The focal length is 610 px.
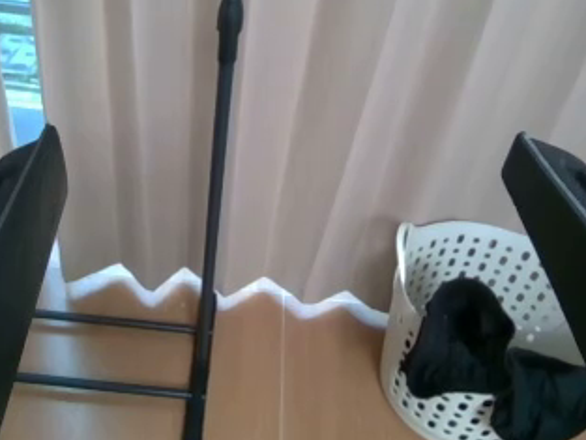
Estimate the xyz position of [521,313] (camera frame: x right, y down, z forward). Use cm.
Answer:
(49.5, 20.2, 139.4)

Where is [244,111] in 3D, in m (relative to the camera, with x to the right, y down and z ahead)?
(-0.089, -0.197, 1.093)

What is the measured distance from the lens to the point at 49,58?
1000 mm

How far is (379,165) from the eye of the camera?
4.032 ft

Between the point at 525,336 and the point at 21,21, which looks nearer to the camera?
the point at 21,21

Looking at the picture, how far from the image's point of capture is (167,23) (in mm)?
1000

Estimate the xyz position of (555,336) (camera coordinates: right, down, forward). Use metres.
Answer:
(0.537, 0.237, 1.322)

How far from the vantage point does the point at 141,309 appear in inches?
55.70

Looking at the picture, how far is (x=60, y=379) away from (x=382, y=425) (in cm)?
66.8

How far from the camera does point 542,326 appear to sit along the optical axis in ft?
4.453

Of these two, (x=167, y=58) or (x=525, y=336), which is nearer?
(x=167, y=58)

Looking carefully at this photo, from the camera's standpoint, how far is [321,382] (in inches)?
53.30

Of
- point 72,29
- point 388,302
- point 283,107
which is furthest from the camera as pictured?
point 388,302

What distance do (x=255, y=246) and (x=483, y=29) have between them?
67.6cm

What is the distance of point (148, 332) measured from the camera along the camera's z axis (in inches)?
53.99

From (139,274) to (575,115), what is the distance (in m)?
0.957

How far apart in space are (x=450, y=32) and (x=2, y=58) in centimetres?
79.2

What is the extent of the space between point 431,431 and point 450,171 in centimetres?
51.2

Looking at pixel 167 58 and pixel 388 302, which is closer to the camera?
pixel 167 58

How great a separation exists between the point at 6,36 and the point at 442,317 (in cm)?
90.0

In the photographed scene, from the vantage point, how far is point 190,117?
1168 millimetres

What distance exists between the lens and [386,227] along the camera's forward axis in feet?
4.412

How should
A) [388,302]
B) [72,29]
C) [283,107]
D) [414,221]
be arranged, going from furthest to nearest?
[388,302] → [414,221] → [283,107] → [72,29]
